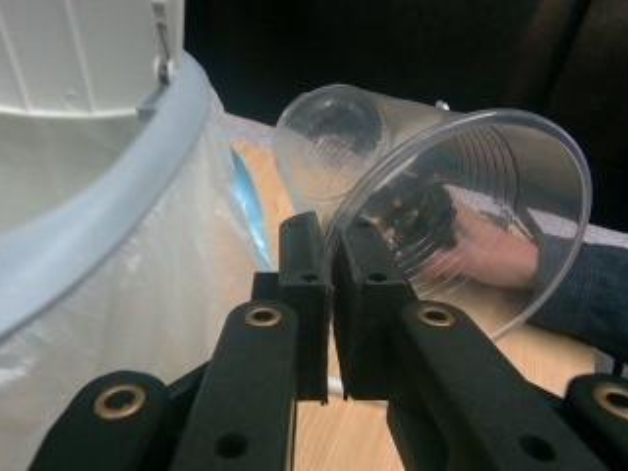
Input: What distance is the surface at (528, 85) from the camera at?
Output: 114.6 cm.
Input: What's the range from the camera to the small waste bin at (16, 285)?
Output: 8.5 cm.
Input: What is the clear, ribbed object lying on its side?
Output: It is a transparent plastic cup.
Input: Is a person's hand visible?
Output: Yes, a hand can be seen through the clear plastic on the right.
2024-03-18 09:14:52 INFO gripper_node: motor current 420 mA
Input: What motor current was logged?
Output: 420 mA
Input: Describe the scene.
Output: A black gripper pinches the rim of a clear plastic cup above a light wooden surface. A bin with a plastic liner stands on the left, and a person's hand and dark sleeve are on the right. The background is dark.
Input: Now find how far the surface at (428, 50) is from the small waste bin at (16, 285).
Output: 127.6 cm.
